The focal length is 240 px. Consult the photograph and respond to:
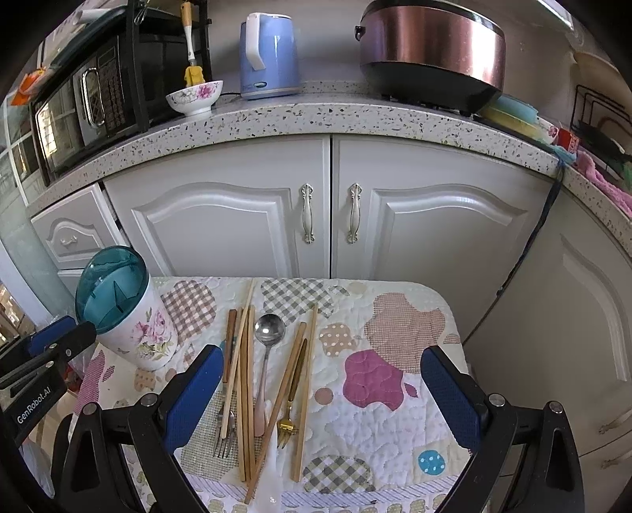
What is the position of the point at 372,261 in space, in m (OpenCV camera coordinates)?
(0.100, -0.034, 0.447)

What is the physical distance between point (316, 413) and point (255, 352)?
111mm

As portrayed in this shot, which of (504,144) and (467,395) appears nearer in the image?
(467,395)

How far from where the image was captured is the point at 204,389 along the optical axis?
0.09m

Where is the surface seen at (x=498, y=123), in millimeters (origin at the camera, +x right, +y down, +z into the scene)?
(339, -295, 292)

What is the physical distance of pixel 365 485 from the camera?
0.18m

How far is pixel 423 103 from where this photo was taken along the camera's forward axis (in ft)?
1.01

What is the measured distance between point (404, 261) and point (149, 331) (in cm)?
42.8

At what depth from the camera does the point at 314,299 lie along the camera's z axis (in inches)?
13.95

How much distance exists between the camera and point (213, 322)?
12.97 inches

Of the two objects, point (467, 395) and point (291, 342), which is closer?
point (467, 395)

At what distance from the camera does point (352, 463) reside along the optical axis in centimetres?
20.0

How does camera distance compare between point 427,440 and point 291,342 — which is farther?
point 291,342

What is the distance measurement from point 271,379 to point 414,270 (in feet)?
1.10

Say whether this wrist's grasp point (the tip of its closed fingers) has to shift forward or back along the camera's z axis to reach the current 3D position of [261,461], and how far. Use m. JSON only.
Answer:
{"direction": "forward", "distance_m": 0.063}

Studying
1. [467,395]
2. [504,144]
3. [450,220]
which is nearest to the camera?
[467,395]

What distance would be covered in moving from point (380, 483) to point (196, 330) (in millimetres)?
311

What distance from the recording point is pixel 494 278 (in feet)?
1.50

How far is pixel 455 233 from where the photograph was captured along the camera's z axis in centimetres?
38.5

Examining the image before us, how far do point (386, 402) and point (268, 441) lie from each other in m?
0.14

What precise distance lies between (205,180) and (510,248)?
591 mm

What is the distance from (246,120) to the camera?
24.9 cm

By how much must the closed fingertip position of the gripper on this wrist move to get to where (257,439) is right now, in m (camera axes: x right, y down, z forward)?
(-0.068, 0.138, 0.090)

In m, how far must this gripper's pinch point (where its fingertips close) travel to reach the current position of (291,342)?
0.19

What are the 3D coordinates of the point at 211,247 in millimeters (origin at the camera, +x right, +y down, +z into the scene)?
(-204, -61, 429)

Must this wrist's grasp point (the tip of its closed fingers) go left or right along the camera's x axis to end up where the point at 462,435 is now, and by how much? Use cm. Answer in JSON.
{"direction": "right", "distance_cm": 5.0}

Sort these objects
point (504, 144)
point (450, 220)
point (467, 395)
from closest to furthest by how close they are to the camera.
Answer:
point (467, 395)
point (504, 144)
point (450, 220)
